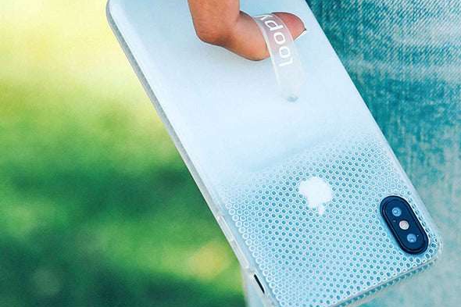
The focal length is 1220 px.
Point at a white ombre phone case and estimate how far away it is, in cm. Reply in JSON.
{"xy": [276, 151], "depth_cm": 48.5}
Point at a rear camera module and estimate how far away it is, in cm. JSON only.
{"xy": [404, 225], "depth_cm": 48.2}
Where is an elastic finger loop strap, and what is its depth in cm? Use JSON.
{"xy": [282, 55], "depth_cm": 47.7}
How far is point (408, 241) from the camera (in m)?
0.480
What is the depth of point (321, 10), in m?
0.510
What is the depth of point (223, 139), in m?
0.479
